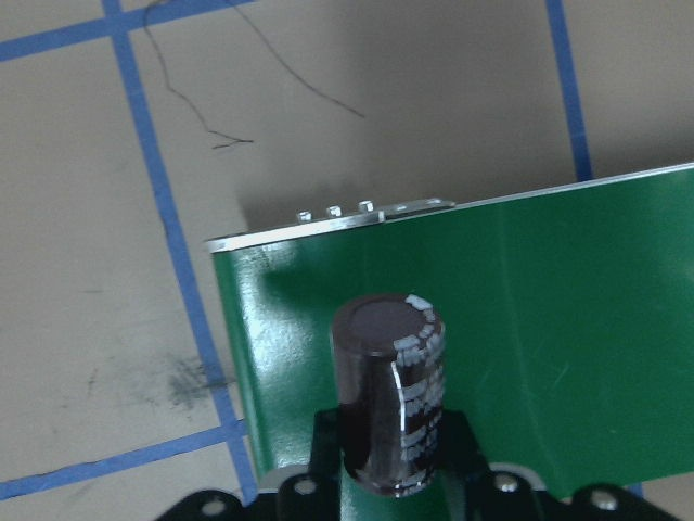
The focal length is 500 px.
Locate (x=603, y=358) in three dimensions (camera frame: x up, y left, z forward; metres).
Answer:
(-0.047, -0.121, 0.240)

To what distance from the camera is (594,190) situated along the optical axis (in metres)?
0.232

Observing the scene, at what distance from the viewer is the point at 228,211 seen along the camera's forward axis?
290 millimetres

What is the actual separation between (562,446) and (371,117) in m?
0.200

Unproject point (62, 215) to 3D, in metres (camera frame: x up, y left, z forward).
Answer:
(0.025, 0.164, 0.284)

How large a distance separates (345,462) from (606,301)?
6.14 inches

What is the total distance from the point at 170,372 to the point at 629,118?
313mm

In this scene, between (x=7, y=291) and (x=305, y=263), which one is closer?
(x=305, y=263)

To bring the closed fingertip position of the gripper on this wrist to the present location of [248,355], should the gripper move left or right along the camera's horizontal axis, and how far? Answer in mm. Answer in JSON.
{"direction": "left", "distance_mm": 59}

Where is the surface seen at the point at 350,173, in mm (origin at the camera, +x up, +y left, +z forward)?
(50, 1, 293)

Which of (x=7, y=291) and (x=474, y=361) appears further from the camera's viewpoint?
(x=7, y=291)

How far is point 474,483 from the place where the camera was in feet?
0.383

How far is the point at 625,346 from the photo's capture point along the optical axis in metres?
0.240

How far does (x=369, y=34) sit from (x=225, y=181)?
11.7cm

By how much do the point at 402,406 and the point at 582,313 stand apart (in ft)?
0.468

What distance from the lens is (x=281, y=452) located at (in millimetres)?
234

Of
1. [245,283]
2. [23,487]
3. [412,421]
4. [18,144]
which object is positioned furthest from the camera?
[23,487]

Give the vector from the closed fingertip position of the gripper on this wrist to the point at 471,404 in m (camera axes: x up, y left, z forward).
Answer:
(-0.010, -0.045, 0.077)

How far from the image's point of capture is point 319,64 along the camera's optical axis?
284mm

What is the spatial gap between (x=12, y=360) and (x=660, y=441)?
0.355 meters

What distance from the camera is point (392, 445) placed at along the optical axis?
0.137m

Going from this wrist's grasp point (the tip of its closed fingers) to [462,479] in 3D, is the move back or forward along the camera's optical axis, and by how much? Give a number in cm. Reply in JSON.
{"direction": "back", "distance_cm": 3.8}

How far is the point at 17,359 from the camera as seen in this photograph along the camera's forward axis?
292 mm

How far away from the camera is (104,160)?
28.2 centimetres

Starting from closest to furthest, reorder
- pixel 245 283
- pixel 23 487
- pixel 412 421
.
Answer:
pixel 412 421
pixel 245 283
pixel 23 487

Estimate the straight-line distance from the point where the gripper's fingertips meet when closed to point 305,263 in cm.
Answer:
9.2

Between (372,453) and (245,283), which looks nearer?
(372,453)
